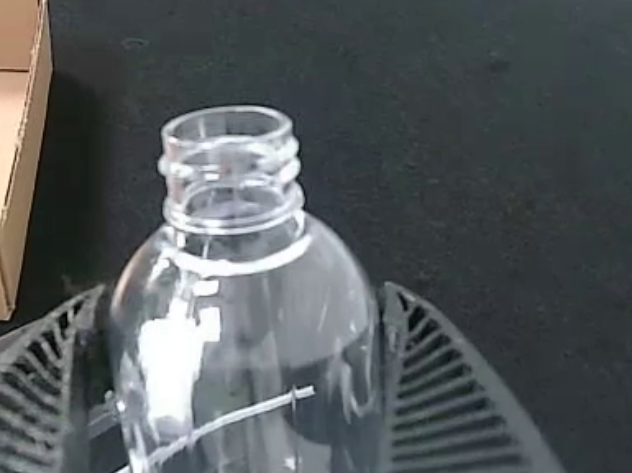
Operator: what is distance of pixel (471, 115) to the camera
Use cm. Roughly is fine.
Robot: 37 centimeters
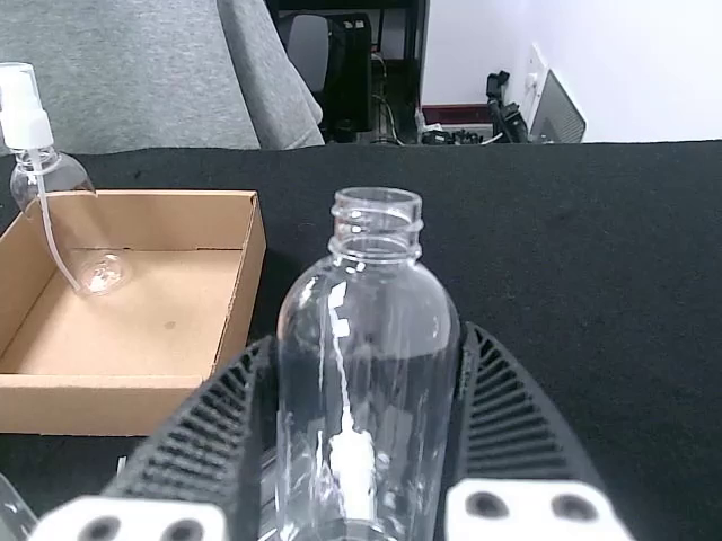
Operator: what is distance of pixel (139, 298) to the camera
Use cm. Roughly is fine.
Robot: 34 centimeters
